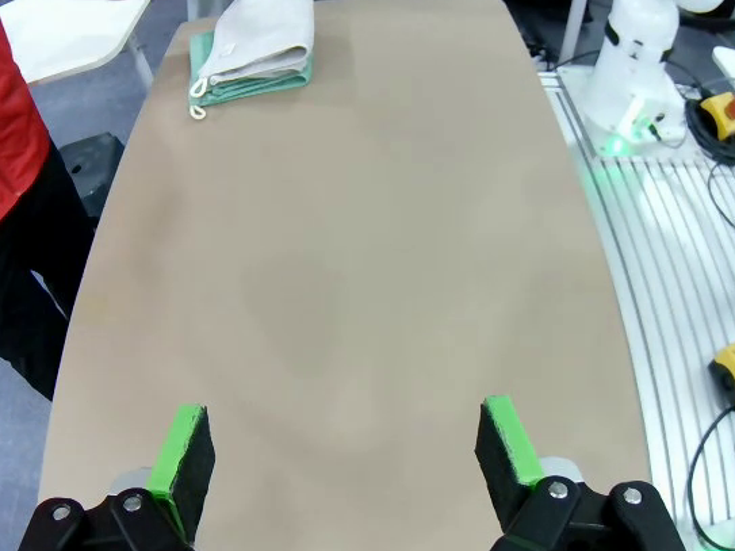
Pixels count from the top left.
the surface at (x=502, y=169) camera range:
0.56 metres
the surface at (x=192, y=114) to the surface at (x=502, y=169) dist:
0.43 metres
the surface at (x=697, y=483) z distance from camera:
0.48 metres
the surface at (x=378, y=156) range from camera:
0.58 metres
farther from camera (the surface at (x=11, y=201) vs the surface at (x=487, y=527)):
the surface at (x=11, y=201)
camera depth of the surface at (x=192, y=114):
0.65 metres
